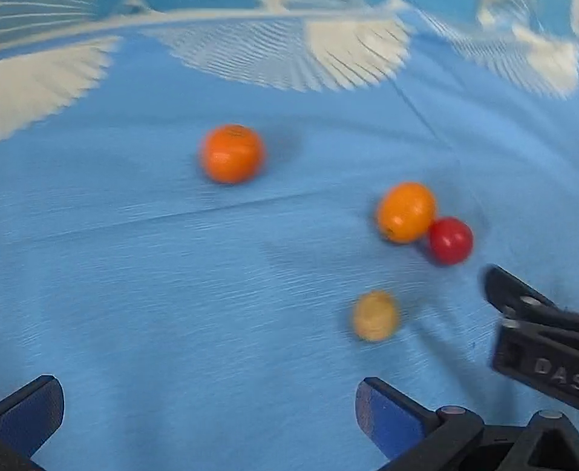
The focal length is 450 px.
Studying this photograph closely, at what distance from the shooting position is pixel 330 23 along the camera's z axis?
0.42 metres

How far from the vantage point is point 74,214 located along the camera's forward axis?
0.828 feet

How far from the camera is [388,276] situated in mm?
257

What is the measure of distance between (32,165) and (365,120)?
0.811 feet

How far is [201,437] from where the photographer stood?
18.7cm

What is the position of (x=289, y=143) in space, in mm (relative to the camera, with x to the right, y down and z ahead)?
(1, -64, 312)

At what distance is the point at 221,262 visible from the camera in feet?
0.81

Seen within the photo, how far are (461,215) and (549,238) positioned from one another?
3.01 inches

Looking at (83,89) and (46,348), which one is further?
(83,89)

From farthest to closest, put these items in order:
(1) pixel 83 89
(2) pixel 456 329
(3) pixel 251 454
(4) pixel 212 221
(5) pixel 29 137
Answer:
1. (1) pixel 83 89
2. (5) pixel 29 137
3. (4) pixel 212 221
4. (2) pixel 456 329
5. (3) pixel 251 454

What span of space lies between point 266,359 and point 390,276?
0.09m

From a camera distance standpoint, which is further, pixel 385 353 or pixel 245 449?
pixel 385 353

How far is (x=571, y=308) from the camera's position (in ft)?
0.85

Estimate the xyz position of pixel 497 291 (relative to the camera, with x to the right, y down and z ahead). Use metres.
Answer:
(0.100, 0.024, 0.198)

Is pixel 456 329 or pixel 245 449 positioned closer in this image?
pixel 245 449

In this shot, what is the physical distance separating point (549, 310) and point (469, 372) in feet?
0.27

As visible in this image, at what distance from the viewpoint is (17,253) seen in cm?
22.9

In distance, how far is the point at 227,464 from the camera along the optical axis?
0.18 metres

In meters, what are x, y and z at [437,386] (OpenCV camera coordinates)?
(0.079, 0.076, 0.216)

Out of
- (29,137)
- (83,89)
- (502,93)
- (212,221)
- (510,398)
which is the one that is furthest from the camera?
(502,93)

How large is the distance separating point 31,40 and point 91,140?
6.35 inches

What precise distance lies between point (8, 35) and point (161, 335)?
13.04 inches

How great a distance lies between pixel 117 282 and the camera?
22.9 centimetres
